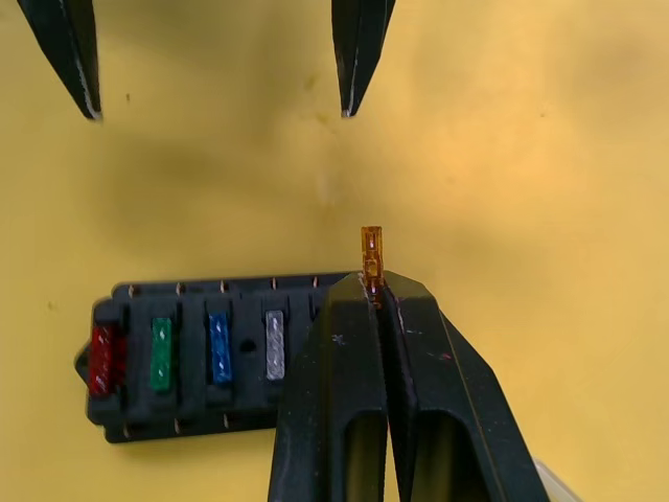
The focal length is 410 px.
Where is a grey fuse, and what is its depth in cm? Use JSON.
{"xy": [275, 316], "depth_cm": 12.1}
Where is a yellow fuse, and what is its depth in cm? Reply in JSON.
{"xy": [372, 240], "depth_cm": 9.5}
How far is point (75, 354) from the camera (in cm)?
13.4
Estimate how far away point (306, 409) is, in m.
0.06
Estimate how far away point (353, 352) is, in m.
0.07
